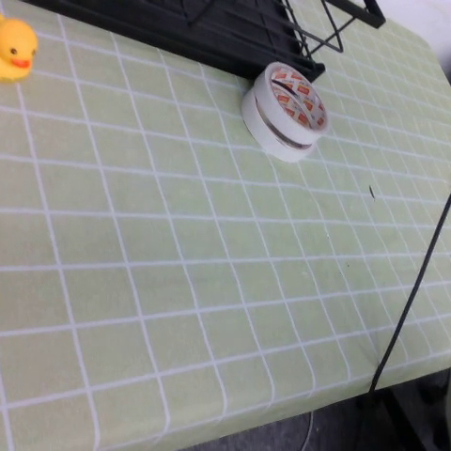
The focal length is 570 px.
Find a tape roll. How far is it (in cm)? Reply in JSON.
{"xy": [267, 138], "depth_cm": 57.2}
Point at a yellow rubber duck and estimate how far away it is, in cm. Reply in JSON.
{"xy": [8, 42], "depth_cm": 37.5}
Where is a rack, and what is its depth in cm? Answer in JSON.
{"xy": [236, 37], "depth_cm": 59.6}
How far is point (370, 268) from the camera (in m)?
0.608
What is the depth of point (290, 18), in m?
0.741
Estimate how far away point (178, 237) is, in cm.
43.9
